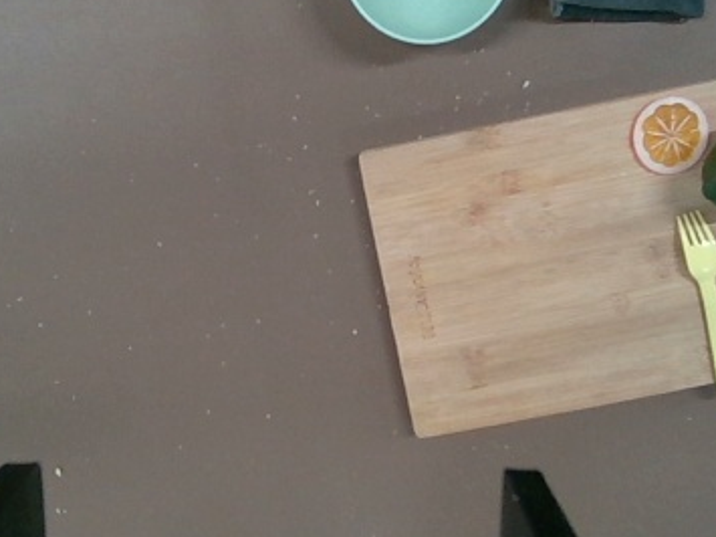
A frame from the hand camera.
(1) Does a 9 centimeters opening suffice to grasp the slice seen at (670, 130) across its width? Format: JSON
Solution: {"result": true}
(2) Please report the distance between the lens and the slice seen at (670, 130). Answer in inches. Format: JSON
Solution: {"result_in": 22.9}
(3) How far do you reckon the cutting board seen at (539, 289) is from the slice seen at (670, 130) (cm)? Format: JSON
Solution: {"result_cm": 15.5}
